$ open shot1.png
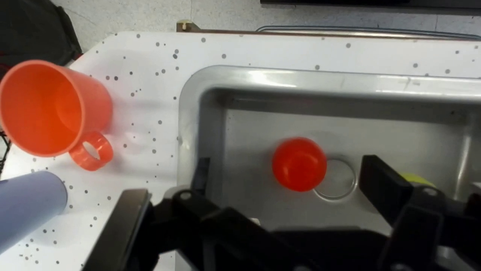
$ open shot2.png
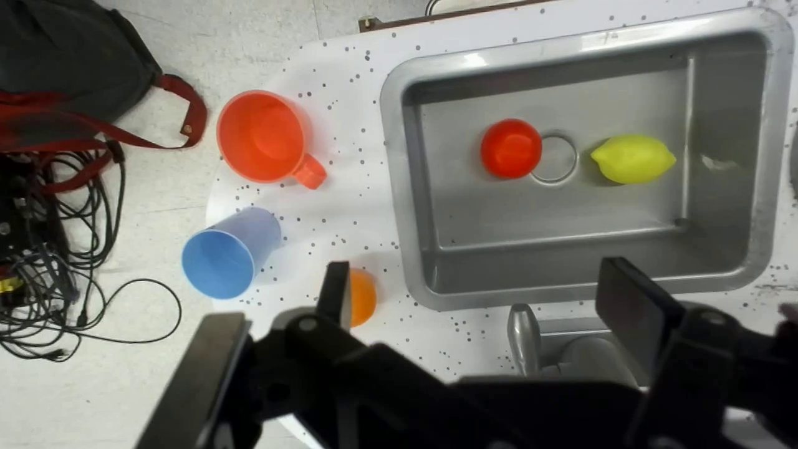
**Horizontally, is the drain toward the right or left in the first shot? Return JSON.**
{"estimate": "right"}

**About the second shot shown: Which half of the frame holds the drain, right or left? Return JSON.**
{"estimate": "right"}

